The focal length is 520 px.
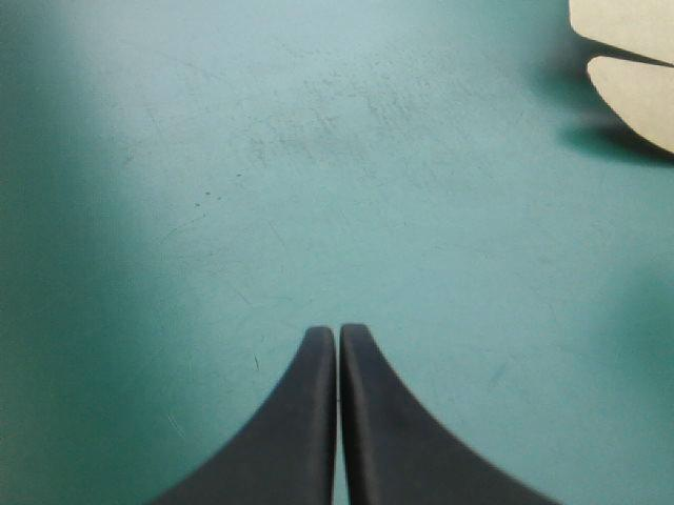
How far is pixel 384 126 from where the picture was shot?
46.3cm

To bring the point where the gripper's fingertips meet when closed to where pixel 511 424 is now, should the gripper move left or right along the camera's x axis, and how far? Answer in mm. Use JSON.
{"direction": "right", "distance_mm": 100}

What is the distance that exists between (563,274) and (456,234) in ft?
0.25

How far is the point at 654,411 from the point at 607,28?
32.9 centimetres

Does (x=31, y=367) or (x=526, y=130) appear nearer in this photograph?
(x=31, y=367)

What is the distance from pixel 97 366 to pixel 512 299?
0.876ft

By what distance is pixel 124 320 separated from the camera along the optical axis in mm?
337

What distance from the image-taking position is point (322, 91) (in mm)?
495

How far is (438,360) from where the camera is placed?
323mm

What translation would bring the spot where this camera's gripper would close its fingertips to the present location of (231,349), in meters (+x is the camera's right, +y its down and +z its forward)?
(-0.065, 0.046, 0.205)

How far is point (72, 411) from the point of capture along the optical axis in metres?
0.30

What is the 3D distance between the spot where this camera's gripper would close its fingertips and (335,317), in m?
0.22

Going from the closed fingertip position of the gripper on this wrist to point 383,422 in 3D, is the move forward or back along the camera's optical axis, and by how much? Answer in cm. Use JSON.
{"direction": "back", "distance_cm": 4.3}

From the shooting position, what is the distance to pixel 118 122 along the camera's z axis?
460 millimetres

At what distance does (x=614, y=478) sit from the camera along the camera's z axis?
28.3cm

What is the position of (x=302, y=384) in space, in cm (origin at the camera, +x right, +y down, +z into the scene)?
(-0.5, 2.7, 8.9)

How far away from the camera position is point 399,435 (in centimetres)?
7.4

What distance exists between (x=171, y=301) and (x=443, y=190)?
0.22 metres

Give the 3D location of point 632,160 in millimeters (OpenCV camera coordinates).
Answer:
(250, -55, 441)

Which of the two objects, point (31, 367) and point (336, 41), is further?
point (336, 41)

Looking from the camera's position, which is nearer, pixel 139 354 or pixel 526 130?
pixel 139 354

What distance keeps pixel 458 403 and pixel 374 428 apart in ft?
0.82

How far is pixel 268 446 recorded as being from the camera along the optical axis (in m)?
0.07

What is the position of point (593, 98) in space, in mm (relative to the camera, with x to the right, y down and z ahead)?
(244, -120, 494)

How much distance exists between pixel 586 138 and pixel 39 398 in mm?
454
